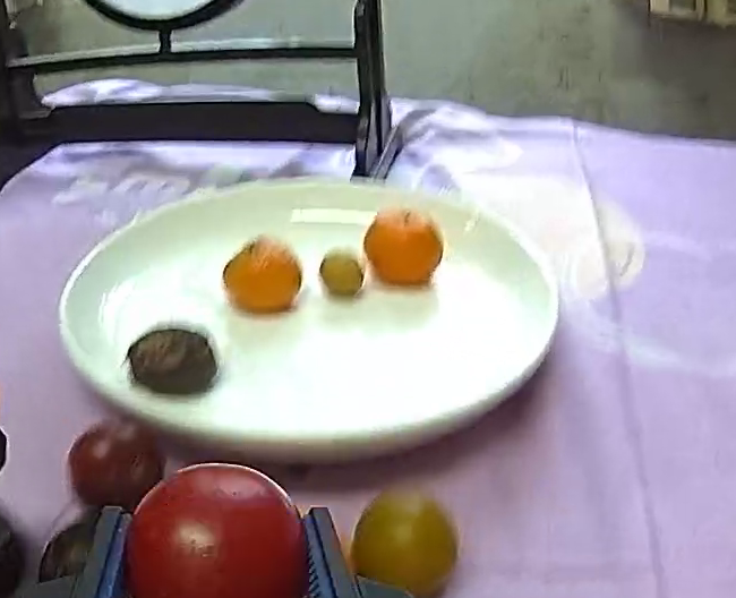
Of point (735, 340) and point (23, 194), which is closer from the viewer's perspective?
point (735, 340)

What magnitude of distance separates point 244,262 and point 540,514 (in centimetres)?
19.9

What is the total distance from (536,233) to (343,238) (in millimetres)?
127

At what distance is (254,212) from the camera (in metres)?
0.449

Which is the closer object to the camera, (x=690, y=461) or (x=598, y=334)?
(x=690, y=461)

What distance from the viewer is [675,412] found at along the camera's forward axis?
0.309m

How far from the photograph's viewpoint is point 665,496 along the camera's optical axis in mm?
268

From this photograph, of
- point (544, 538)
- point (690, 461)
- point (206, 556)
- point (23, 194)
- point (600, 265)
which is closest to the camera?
point (206, 556)

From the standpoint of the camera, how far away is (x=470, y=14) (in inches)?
41.86

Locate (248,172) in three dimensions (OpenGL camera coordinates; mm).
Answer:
(-93, 102, -549)

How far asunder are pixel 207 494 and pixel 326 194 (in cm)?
36.9

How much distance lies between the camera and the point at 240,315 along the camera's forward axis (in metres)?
0.374

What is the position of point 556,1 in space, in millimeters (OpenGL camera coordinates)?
(319, 470, -1022)

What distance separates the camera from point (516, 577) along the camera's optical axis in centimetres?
23.8

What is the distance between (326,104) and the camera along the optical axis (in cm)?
55.4

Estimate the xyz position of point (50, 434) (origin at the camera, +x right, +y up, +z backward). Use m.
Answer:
(-0.145, -0.062, -0.294)

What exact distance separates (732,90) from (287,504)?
1.164m

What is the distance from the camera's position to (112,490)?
239mm

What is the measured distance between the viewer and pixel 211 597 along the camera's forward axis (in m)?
0.096

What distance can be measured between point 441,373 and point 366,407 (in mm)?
43

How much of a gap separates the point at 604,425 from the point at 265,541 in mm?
241

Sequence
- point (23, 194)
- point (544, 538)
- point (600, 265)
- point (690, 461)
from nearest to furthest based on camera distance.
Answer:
1. point (544, 538)
2. point (690, 461)
3. point (600, 265)
4. point (23, 194)
